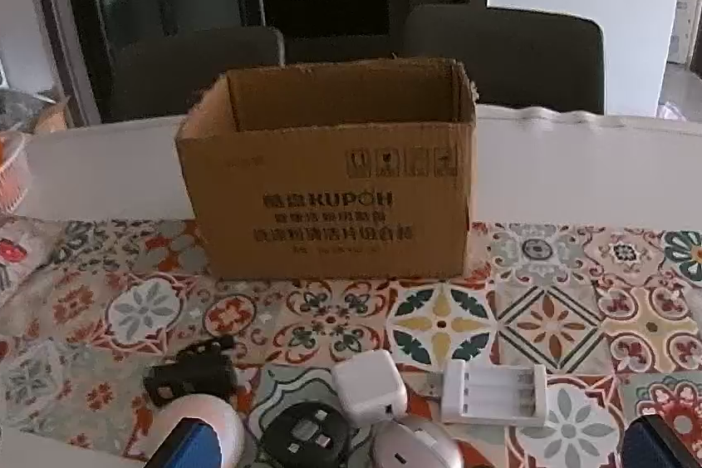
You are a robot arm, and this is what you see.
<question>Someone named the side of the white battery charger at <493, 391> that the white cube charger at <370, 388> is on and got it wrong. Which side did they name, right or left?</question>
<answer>right</answer>
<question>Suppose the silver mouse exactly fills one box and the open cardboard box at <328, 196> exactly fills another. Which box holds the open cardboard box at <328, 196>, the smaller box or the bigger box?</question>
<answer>the bigger box</answer>
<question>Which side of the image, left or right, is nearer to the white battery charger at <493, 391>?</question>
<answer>right</answer>
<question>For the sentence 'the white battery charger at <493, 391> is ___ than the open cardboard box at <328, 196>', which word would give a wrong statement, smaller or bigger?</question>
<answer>bigger</answer>
